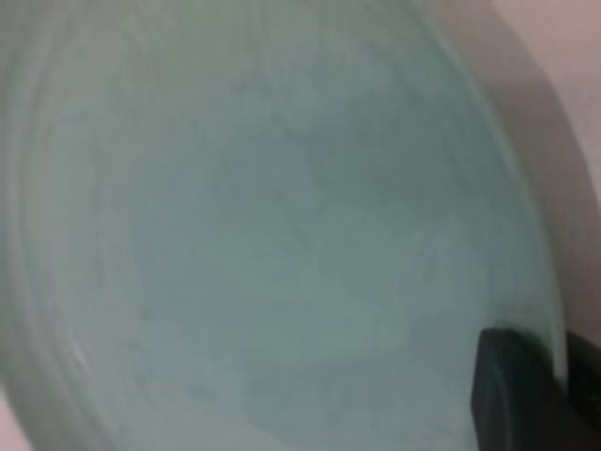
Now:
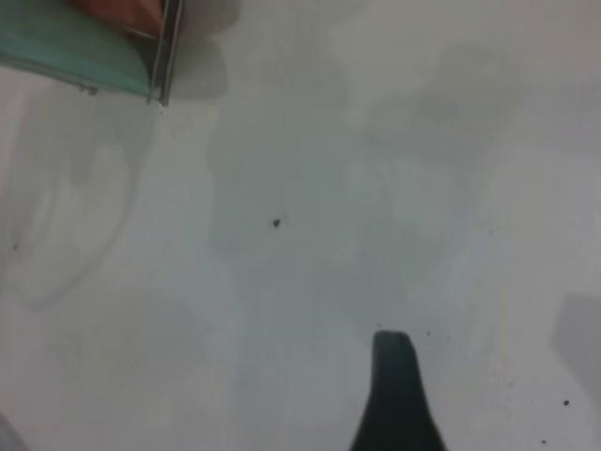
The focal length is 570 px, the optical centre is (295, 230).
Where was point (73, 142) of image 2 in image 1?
out of view
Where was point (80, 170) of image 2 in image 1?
out of view
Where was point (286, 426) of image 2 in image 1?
out of view
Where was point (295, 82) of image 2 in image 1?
out of view
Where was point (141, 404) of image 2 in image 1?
out of view
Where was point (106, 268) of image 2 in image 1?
out of view
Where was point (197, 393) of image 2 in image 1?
out of view
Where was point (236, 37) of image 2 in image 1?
out of view
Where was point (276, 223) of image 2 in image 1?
out of view
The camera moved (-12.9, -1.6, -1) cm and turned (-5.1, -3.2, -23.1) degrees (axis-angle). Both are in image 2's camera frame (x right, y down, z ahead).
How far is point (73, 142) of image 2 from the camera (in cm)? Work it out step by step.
Match in image 1: out of view, so can't triangulate
Estimated depth ≈ 40.9 cm
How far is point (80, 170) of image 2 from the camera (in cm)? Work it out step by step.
Match in image 1: out of view, so can't triangulate
Estimated depth ≈ 40.2 cm
